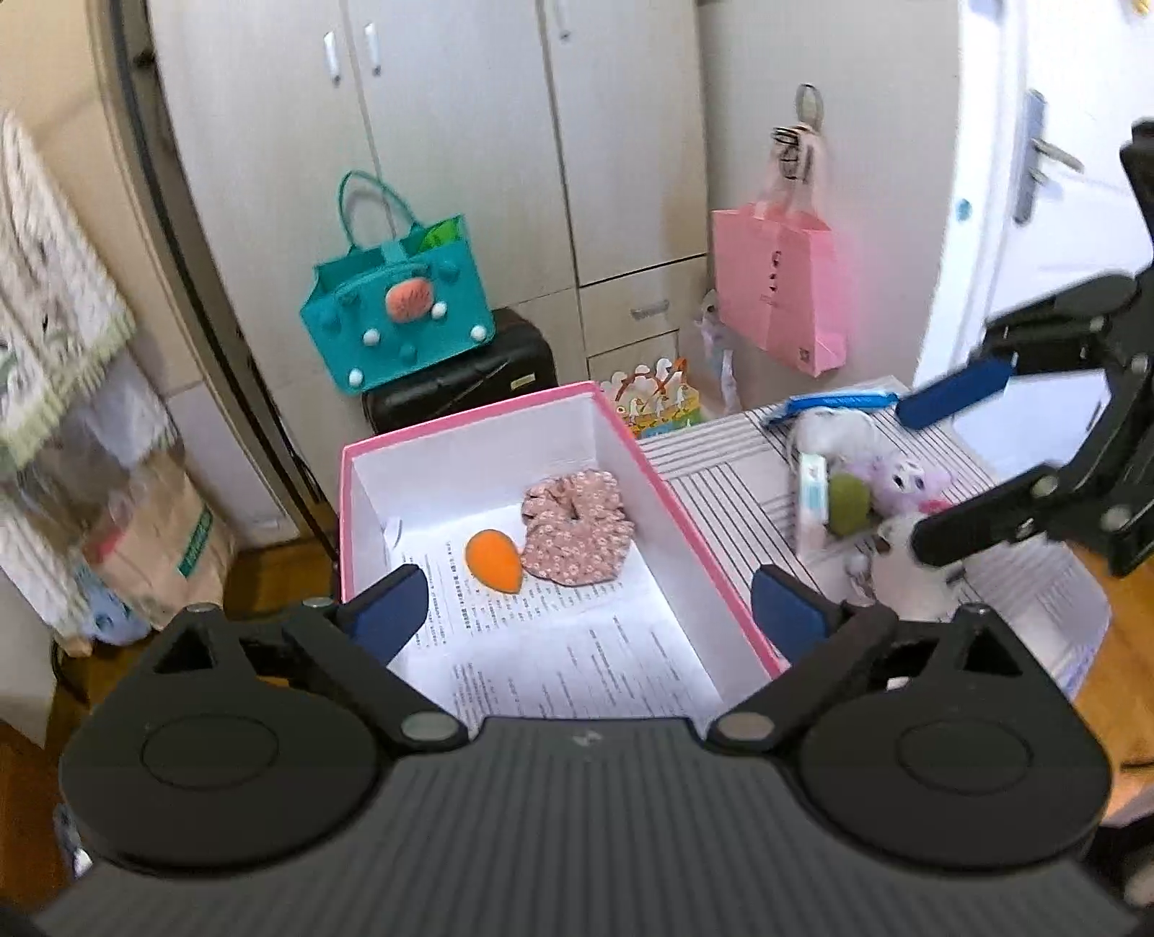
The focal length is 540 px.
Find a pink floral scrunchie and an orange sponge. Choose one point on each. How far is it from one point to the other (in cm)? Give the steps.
Pink floral scrunchie: at (578, 534), depth ≈ 40.6 cm
Orange sponge: at (495, 561), depth ≈ 39.4 cm
Gap in the image plane ≈ 6.5 cm
Depth gap = 40.6 - 39.4 = 1.2 cm
Straight-line distance = √(gap in the image plane² + depth gap²) = √(6.5² + 1.2²) = 6.6 cm
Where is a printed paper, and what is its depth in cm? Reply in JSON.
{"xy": [578, 649], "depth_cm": 36.4}
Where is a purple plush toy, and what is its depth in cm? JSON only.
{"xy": [902, 480], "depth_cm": 40.9}
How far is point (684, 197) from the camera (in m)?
1.131
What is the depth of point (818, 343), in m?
0.867
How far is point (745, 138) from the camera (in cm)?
95.7
